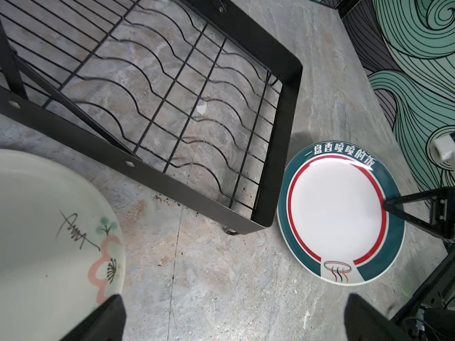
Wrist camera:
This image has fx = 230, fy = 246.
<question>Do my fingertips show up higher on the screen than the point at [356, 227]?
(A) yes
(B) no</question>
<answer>B</answer>
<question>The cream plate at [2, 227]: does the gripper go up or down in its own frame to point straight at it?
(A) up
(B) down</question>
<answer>B</answer>
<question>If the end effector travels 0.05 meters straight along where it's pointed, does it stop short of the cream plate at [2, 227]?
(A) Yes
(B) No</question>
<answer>A</answer>
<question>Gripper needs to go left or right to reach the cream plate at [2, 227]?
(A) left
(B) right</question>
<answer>A</answer>
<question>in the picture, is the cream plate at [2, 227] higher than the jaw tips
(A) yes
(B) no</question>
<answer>A</answer>
